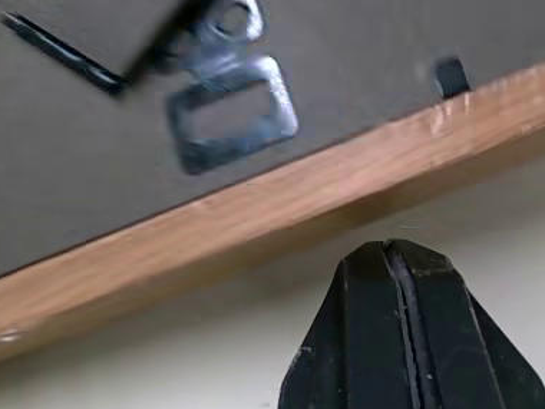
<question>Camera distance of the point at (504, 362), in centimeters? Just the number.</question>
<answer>6.5</answer>
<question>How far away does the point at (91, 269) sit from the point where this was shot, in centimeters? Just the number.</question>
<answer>9.8</answer>
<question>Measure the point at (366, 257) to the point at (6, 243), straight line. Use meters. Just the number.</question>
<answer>0.065</answer>
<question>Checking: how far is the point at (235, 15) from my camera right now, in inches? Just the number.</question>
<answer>3.8</answer>
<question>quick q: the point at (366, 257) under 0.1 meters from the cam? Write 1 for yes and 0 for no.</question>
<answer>1</answer>
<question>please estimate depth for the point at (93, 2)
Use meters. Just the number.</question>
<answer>0.105</answer>
